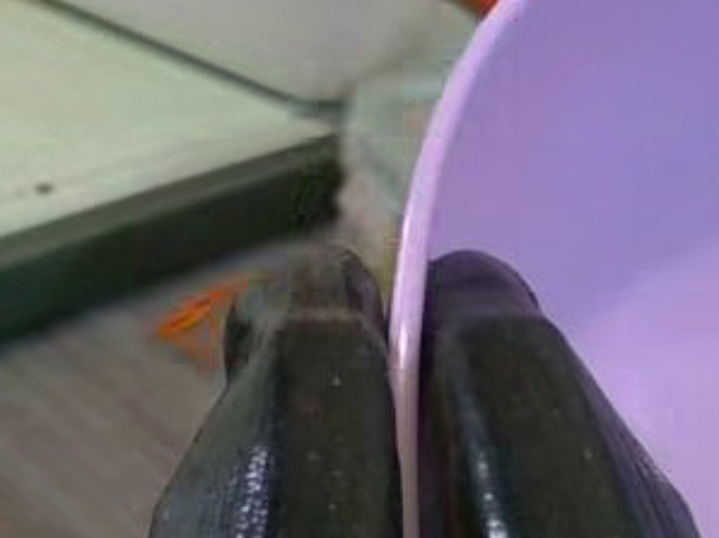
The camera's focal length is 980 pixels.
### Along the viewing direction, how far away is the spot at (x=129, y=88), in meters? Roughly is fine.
Around 0.24 m.

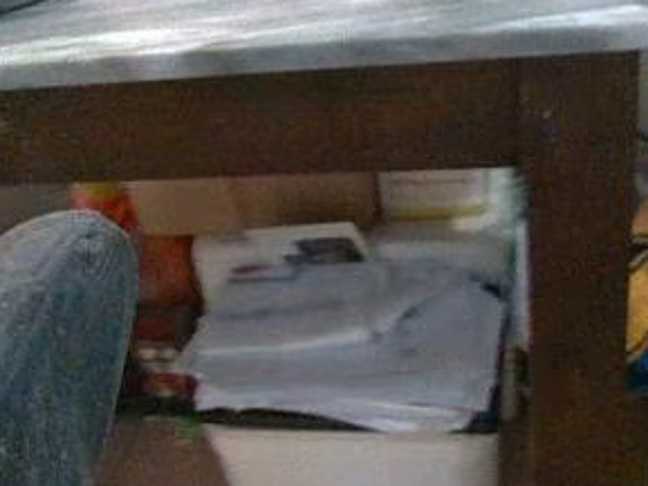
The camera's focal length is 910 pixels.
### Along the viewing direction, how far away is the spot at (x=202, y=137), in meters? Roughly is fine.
Around 0.53 m.

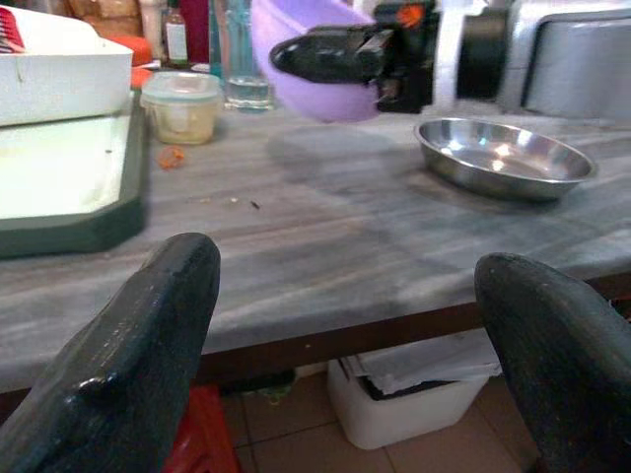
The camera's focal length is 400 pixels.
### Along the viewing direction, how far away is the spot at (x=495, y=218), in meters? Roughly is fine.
Around 0.28 m.

